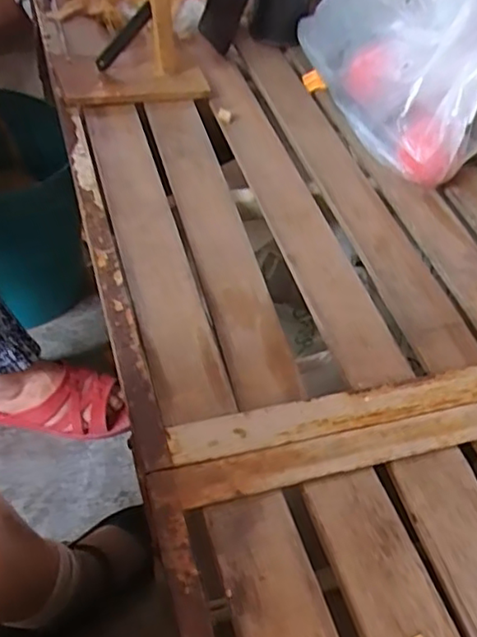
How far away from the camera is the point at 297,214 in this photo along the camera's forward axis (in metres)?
0.656

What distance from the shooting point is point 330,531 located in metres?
0.422

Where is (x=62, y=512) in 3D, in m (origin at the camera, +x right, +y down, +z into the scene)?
(-0.225, 0.248, 0.802)

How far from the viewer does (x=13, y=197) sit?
0.807 m

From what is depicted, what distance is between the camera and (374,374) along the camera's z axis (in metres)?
0.522

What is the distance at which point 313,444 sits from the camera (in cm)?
47.1

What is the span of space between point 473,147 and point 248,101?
0.900 ft

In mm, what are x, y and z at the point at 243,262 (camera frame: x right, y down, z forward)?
(5, -52, 591)

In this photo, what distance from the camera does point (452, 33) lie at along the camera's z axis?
67.0cm

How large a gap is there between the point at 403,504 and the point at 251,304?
0.711ft

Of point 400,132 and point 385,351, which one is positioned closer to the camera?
point 385,351

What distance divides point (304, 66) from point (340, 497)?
0.685 meters

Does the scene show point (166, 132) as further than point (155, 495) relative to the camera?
Yes

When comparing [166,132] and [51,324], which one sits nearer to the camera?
[166,132]

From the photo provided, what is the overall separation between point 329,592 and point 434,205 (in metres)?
0.470

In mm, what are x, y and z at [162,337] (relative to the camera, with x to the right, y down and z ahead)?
(-63, 16, 525)

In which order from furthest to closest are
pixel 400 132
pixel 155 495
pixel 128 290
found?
pixel 400 132 > pixel 128 290 > pixel 155 495

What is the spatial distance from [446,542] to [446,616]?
0.169ft

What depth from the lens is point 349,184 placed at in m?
0.713

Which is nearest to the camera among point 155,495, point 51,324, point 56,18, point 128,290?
point 155,495

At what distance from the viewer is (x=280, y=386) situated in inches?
20.73

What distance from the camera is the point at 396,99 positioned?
67.7 centimetres

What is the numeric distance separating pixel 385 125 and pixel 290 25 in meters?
0.356
